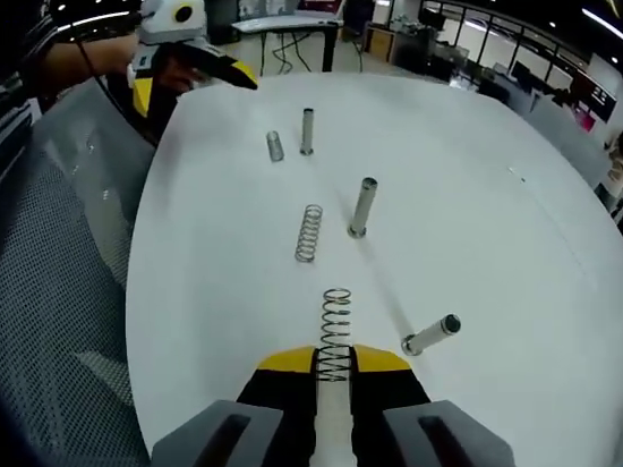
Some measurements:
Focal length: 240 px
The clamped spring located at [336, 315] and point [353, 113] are 345 millimeters apart.
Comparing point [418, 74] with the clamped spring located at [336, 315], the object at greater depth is point [418, 74].
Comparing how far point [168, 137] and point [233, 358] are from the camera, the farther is point [168, 137].
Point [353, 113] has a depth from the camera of 377 millimeters.
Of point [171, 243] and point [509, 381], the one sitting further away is point [171, 243].
